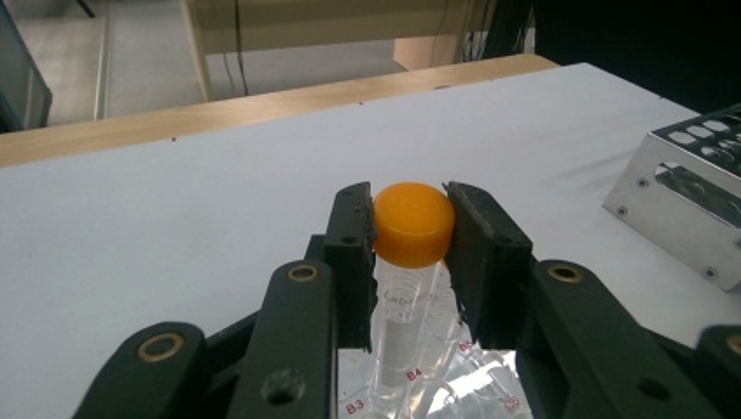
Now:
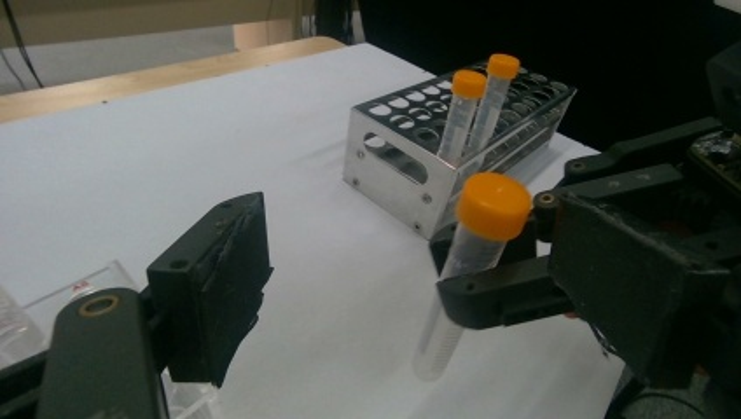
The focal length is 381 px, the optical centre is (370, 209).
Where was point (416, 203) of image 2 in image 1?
[722, 247]
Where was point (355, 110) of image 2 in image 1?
[653, 136]
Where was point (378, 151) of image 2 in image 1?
[669, 182]
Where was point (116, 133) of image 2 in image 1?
[376, 133]
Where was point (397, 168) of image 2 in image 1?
[700, 205]
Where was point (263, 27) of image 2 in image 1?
[429, 41]
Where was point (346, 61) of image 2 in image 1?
[569, 81]
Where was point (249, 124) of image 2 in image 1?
[490, 137]
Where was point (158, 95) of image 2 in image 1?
[402, 101]
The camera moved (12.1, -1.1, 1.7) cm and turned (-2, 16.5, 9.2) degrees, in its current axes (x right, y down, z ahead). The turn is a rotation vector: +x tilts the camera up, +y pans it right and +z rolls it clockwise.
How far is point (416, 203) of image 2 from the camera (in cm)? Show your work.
Match in image 1: (722, 247)
Lens distortion: small
Corrected for the turn = (722, 247) rotated by (2, -16.5, -9.2) degrees = (558, 189)
Parallax in x = 558 − 416 = 142 px
Pixels from centre = 558 − 370 = 188 px
Depth = (focal length × move right − pixels from centre × move ahead) / parallax = (381 × 12.1 − 188 × 1.7) / 142 = (4610.1 − 319.6) / 142 = 4290.5 / 142 = 30.2 cm
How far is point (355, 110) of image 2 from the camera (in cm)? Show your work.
Match in image 1: (653, 136)
Lens distortion: small
Corrected for the turn = (653, 136) rotated by (2, -16.5, -9.2) degrees = (498, 103)
Parallax in x = 498 − 355 = 143 px
Pixels from centre = 498 − 370 = 128 px
Depth = (focal length × move right − pixels from centre × move ahead) / parallax = (381 × 12.1 − 128 × 1.7) / 143 = (4610.1 − 217.6) / 143 = 4392.5 / 143 = 30.7 cm
